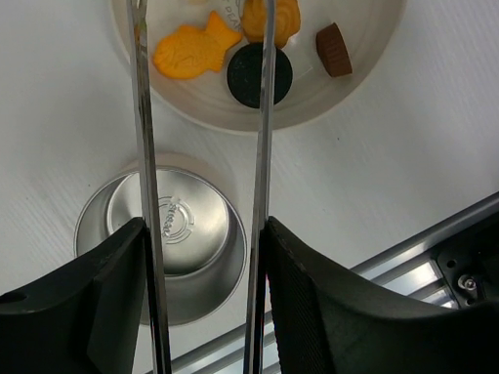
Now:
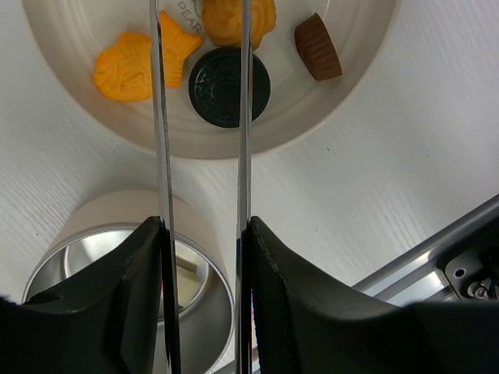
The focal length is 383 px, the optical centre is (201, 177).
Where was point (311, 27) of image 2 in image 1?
[329, 33]
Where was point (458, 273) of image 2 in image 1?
[449, 264]
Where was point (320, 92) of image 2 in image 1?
[334, 86]
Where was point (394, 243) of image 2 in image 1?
[393, 230]
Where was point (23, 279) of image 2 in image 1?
[71, 224]
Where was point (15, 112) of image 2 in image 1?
[88, 82]
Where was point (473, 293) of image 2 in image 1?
[462, 284]
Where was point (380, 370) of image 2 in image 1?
on the gripper
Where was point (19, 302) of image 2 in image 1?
[64, 243]
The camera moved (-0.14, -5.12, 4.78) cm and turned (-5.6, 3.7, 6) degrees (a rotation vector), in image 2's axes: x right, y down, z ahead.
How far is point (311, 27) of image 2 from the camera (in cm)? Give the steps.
Same point in image 1: (329, 33)
Lens distortion: small
Without the rotation = (329, 33) rotated by (5.6, -3.7, -6) degrees = (289, -20)
Disparity in y = -20 − 27 = -47 px
Pixels from centre = -20 − 177 = -197 px
Depth = (focal length × move down − pixels from centre × move ahead) ÷ disparity = (383 × (-5.12) − (-197) × 4.78) ÷ (-47) = (-1960.96 − (-941.66)) ÷ (-47) = -1019.3 ÷ (-47) = 21.7 cm
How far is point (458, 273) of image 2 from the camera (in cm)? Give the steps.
Same point in image 1: (449, 264)
Lens distortion: small
Without the rotation = (449, 264) rotated by (5.6, -3.7, -6) degrees = (418, 199)
Disparity in y = 199 − 273 = -74 px
Pixels from centre = 199 − 177 = 22 px
Depth = (focal length × move down − pixels from centre × move ahead) ÷ disparity = (383 × (-5.12) − 22 × 4.78) ÷ (-74) = (-1960.96 − 105.16) ÷ (-74) = -2066.12 ÷ (-74) = 27.9 cm
